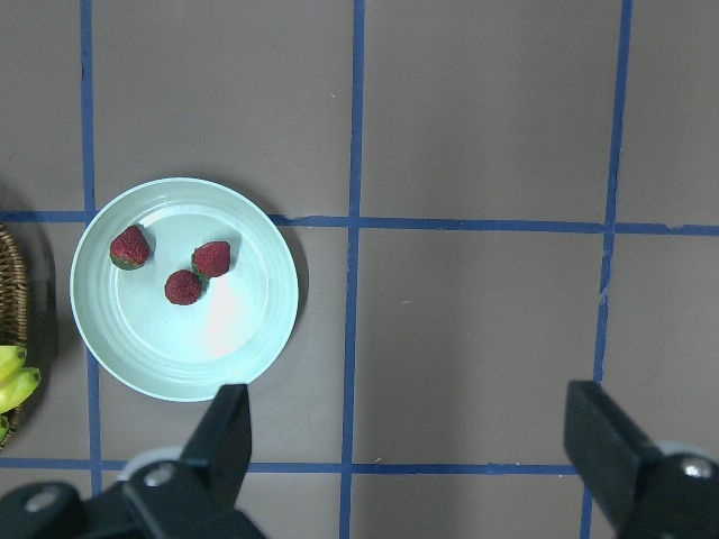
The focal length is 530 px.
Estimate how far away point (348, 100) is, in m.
0.474
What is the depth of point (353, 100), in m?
0.474
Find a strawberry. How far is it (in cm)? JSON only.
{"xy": [128, 247], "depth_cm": 45.2}
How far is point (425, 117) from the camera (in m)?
0.478
